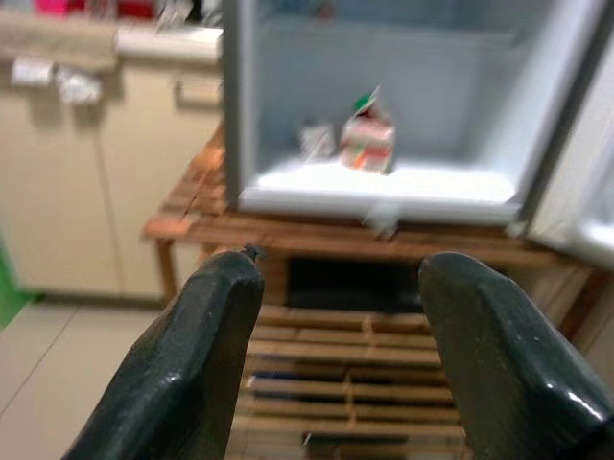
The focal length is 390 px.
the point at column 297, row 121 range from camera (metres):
0.63
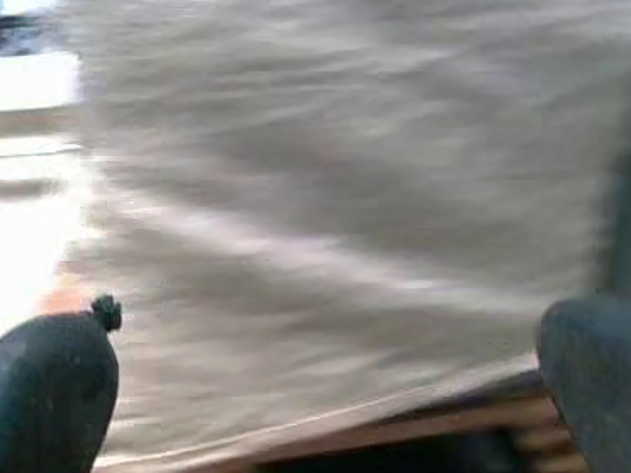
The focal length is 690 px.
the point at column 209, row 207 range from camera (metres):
0.34
